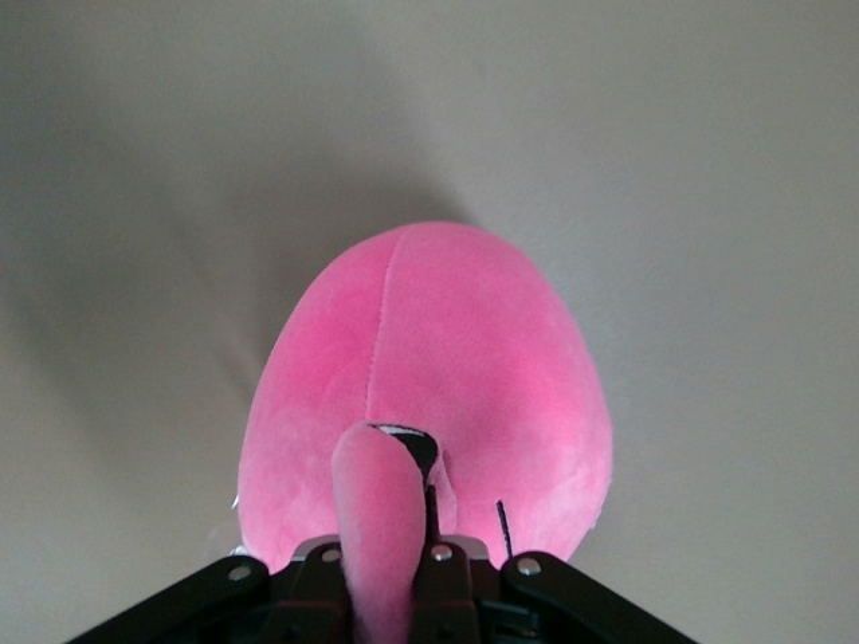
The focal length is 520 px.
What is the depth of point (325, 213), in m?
0.309
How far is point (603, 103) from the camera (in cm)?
29.3
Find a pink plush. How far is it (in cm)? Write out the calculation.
Location: (434, 332)
Edges: (239, 516), (581, 339)
Size in pixels = sqrt((581 - 239)^2 + (516 - 339)^2) = 385 px
Physical size ≈ 13.7 cm
Depth = focal length * physical size / size in pixels = 520 * 13.7 / 385 = 18.5 cm
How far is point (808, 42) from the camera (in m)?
0.283
